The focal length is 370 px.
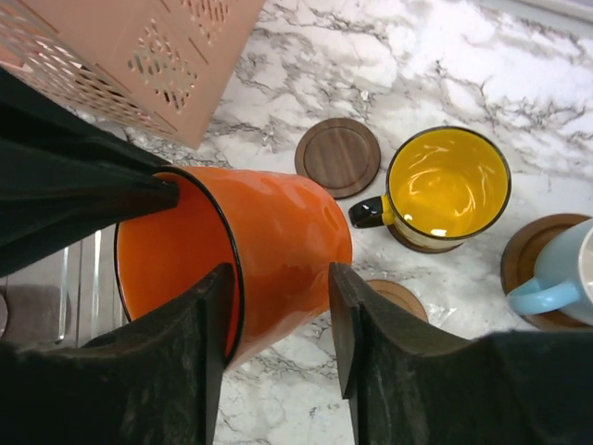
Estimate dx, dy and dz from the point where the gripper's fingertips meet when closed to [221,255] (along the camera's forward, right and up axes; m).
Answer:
(0.052, -0.035, 0.001)

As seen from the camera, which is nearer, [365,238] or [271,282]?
[271,282]

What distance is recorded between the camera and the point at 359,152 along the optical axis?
37.9 centimetres

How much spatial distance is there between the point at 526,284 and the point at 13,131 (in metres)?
0.338

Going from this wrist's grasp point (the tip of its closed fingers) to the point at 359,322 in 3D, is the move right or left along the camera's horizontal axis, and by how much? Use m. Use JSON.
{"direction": "right", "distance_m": 0.022}

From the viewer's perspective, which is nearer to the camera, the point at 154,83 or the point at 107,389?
the point at 107,389

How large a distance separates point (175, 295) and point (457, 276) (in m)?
0.266

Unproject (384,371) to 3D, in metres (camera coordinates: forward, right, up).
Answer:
(0.068, 0.016, -0.027)

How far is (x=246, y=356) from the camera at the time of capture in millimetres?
139

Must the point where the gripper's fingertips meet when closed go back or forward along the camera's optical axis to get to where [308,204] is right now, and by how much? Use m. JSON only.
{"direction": "forward", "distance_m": 0.022}

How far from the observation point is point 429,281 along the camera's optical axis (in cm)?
34.8

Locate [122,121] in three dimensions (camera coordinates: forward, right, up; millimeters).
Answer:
(446, -216, 126)

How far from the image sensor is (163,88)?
34.3 cm

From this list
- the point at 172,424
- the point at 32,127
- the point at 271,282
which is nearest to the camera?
the point at 172,424

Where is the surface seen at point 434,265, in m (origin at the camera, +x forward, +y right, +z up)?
(0.350, 0.131, -0.040)

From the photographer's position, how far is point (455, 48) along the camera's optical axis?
386 millimetres

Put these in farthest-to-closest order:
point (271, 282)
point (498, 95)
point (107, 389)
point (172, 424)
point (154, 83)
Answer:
point (498, 95) → point (154, 83) → point (271, 282) → point (172, 424) → point (107, 389)

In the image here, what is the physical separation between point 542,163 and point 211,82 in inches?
13.84

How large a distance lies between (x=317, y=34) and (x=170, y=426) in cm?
43.9

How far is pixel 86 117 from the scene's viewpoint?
0.470m

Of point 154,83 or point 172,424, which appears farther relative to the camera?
point 154,83

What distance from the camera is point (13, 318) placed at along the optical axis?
436mm

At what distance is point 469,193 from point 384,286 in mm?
117

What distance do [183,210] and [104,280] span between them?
0.301 metres

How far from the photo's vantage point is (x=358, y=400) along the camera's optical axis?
0.094m

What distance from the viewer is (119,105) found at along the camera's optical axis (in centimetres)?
36.5

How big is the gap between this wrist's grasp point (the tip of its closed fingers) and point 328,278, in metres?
0.030
